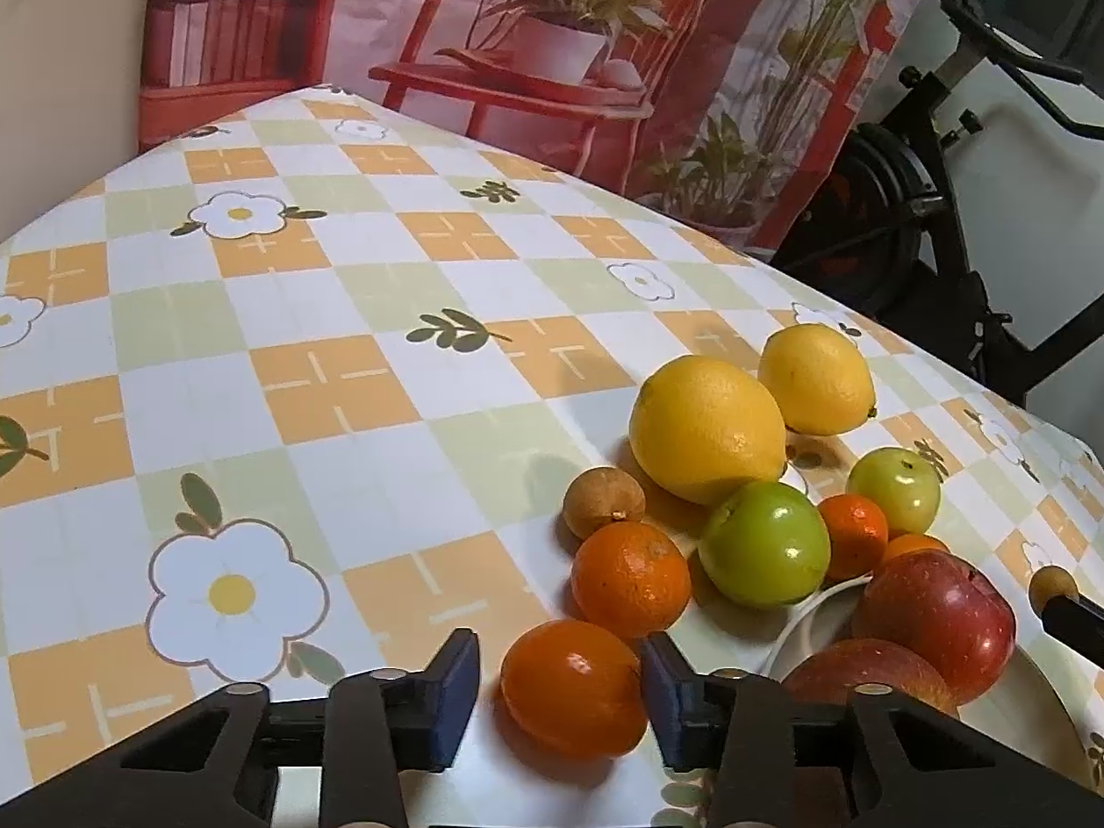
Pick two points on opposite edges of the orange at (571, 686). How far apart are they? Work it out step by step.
True size ≈ 3.5 cm
Endpoints: (562, 620), (581, 759)
Size in pixels = √((581 − 562)² + (759 − 620)²) = 140 px
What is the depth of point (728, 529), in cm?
22.3
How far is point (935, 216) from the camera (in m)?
1.121
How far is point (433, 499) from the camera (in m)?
0.229
